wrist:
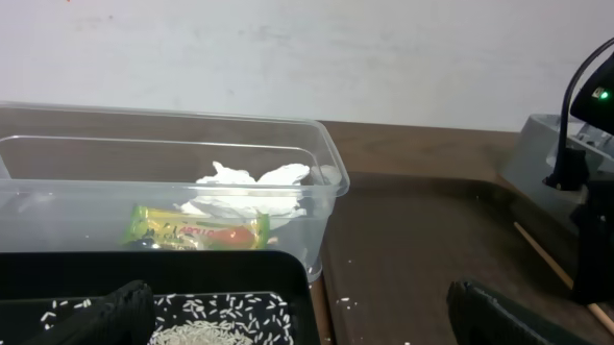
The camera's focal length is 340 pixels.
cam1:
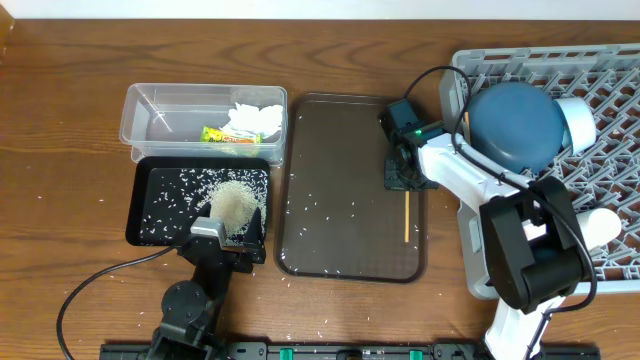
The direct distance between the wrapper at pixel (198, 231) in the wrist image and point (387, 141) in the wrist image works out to 412 mm.
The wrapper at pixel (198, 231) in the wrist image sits 261 mm from the camera.
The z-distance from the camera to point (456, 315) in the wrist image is 89 mm.
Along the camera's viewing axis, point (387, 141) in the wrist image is 593 mm out.
